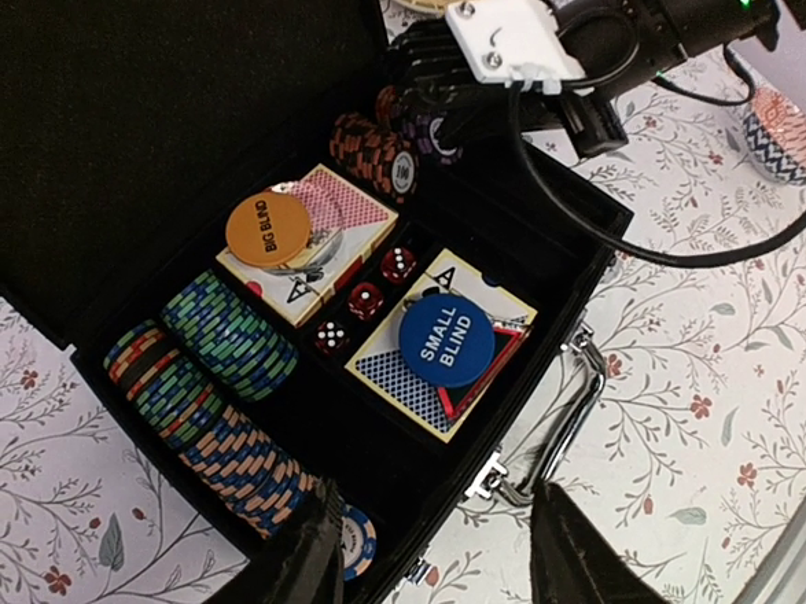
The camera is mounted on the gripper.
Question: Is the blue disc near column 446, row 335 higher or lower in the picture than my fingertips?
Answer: Higher

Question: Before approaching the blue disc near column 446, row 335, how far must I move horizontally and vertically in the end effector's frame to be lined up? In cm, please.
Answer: Right: 0.5 centimeters and down: 4.1 centimeters

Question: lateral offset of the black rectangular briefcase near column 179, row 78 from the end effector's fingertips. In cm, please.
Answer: Left: 13.9 centimeters

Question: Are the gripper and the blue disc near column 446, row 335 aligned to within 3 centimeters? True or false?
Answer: False

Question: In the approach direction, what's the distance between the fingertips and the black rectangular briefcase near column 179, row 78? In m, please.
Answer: 0.172 meters

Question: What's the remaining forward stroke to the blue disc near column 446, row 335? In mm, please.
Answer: 130 millimeters

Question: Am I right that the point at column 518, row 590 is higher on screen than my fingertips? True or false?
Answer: False

